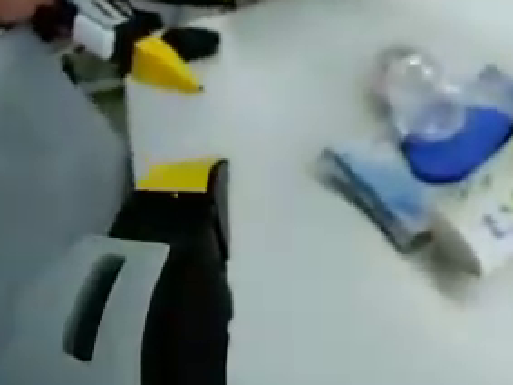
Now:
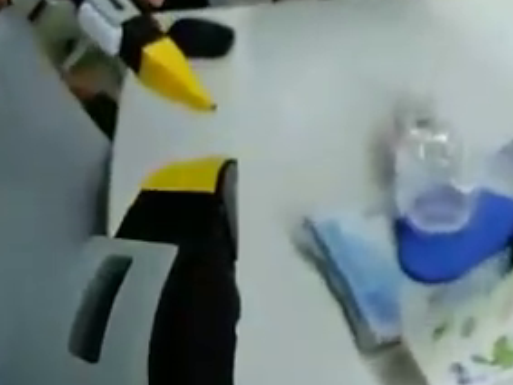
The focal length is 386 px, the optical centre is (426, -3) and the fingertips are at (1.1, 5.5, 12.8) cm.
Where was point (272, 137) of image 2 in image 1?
[274, 105]
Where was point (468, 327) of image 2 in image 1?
[486, 182]
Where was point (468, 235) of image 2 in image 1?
[466, 138]
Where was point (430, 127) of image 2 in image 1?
[412, 54]
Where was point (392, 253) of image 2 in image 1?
[405, 166]
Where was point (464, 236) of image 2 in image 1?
[463, 140]
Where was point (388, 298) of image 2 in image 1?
[413, 201]
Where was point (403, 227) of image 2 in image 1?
[408, 146]
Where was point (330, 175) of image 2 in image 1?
[334, 122]
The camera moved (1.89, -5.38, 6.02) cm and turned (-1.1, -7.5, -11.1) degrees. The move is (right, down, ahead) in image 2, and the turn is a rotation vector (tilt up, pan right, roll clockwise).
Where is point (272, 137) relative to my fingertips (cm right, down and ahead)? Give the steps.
Same point in image 1: (274, 105)
Lens distortion: too large to triangulate
Estimated depth ≈ 31.8 cm
Right of the camera ≈ -14.2 cm
Down from the camera ≈ 12.9 cm
Offset = (right, down, depth) - fingertips = (-14.2, 12.9, 31.8) - (1.1, 5.5, 12.8) = (-15.3, 7.4, 19.0) cm
Would closing now pinch that exact spot? no
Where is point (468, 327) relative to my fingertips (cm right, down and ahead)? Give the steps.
Same point in image 1: (486, 182)
Lens distortion: too large to triangulate
Estimated depth ≈ 13.8 cm
Right of the camera ≈ 2.1 cm
Down from the camera ≈ 16.4 cm
Offset = (right, down, depth) - fingertips = (2.1, 16.4, 13.8) - (1.1, 5.5, 12.8) = (1.0, 10.9, 1.0) cm
Would closing now pinch that exact spot? no
